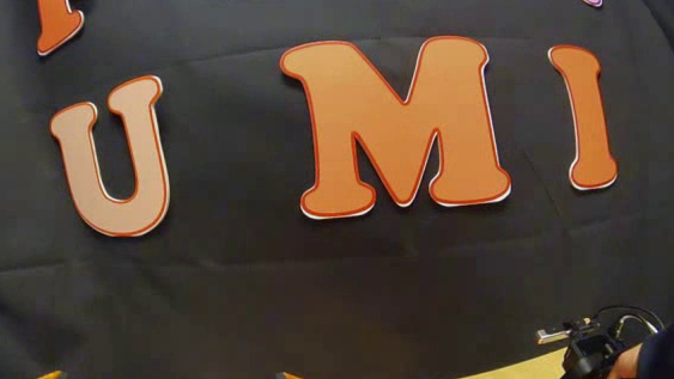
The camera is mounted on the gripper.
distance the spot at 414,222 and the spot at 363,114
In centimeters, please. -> 22.1 centimeters
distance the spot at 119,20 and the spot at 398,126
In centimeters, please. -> 63.9 centimeters
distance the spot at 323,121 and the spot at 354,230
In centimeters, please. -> 20.9 centimeters
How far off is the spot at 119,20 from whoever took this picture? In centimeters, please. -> 68.0 centimeters
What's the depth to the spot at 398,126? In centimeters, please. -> 64.4 centimeters
